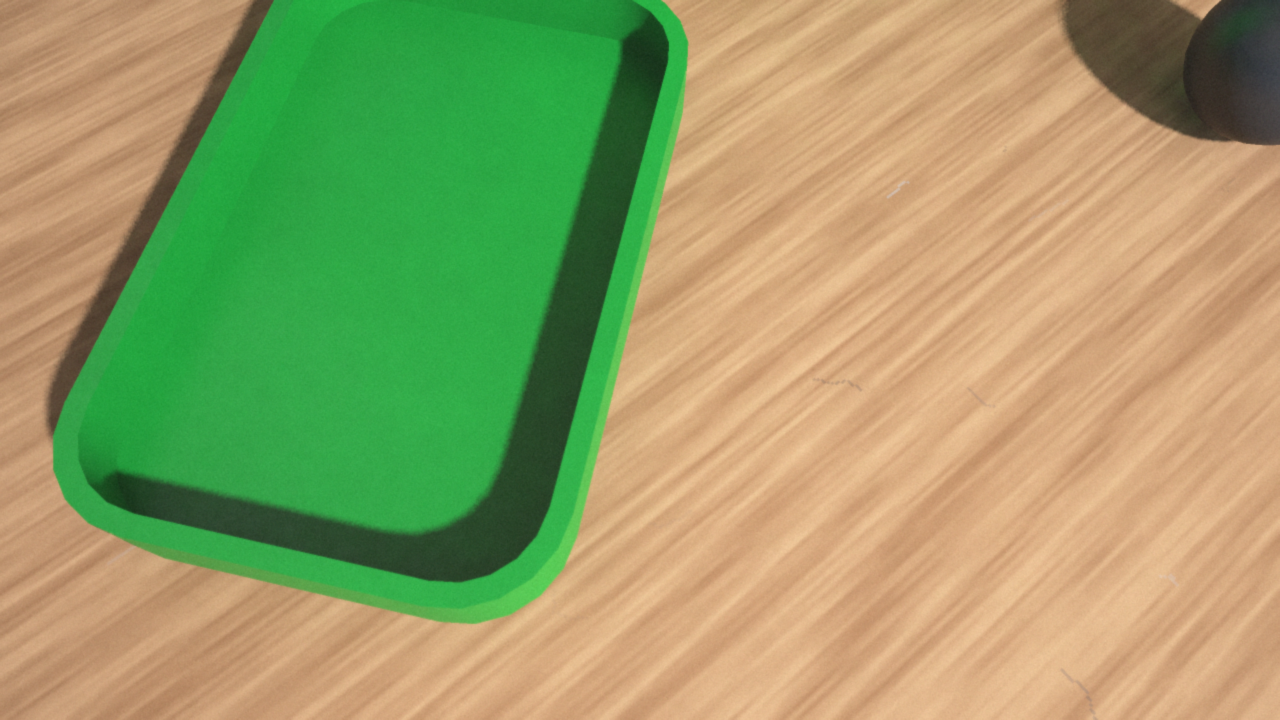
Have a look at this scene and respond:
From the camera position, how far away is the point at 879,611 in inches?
7.70

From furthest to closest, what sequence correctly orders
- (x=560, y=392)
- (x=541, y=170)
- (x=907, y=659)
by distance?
(x=541, y=170) > (x=560, y=392) > (x=907, y=659)

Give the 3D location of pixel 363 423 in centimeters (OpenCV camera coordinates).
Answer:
(-6.3, 1.4, 20.8)

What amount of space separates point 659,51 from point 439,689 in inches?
6.66

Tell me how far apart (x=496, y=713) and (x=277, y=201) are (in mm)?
137

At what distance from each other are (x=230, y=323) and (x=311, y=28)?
89 millimetres

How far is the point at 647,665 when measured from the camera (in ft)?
0.623

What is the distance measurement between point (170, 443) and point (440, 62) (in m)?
0.122

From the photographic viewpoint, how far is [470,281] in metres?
0.224

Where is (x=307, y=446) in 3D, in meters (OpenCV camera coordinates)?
(-0.075, 0.019, 0.205)

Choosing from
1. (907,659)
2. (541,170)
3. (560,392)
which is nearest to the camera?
(907,659)

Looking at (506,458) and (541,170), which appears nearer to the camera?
(506,458)

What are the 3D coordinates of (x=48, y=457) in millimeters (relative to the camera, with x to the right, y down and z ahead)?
(-133, 22, 206)

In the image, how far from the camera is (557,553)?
0.183 metres

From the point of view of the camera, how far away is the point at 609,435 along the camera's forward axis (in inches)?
8.31

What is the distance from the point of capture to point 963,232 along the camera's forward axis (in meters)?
0.236

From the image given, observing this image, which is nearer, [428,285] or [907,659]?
[907,659]

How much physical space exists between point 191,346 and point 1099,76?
0.252 meters

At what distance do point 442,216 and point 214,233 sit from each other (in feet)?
0.181

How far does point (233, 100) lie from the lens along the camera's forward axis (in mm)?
225

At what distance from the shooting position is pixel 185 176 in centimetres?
21.5

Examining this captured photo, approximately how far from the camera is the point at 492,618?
0.192 meters

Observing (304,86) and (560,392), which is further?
(304,86)
